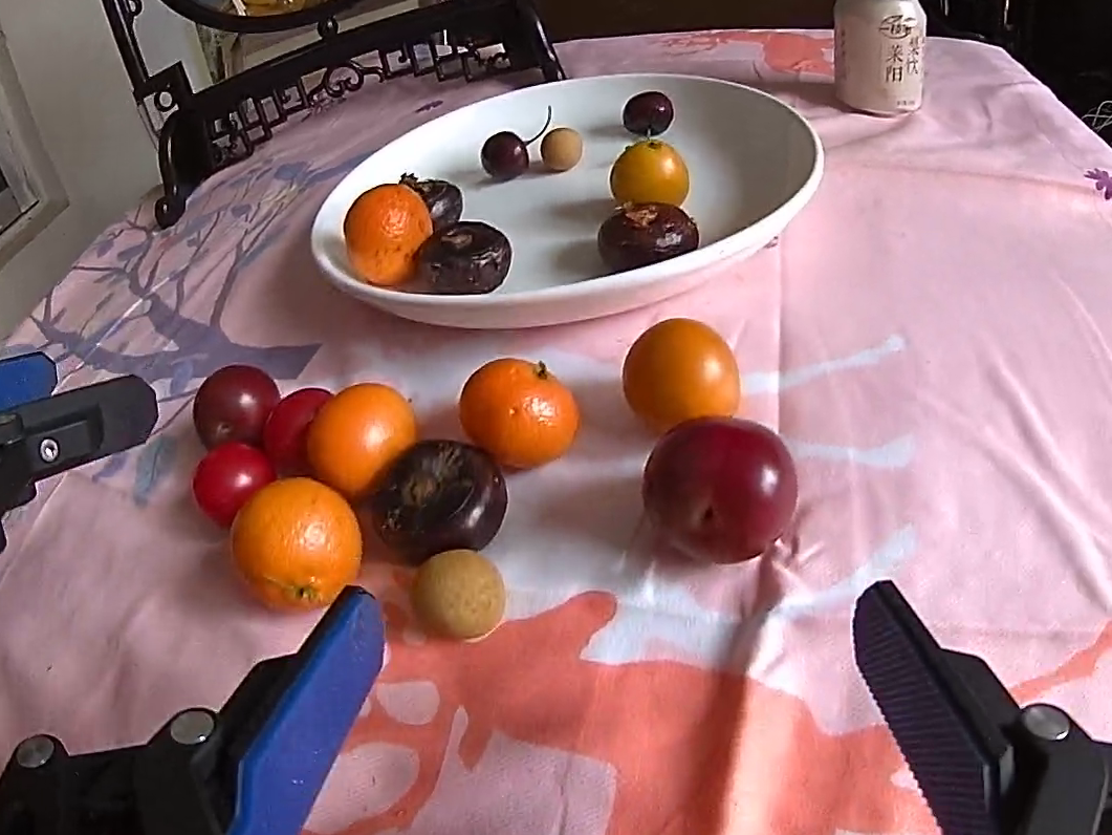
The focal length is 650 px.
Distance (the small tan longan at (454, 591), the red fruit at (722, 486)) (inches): 2.9
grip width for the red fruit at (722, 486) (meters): 0.040
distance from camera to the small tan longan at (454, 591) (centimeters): 15.8
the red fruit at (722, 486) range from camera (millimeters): 156
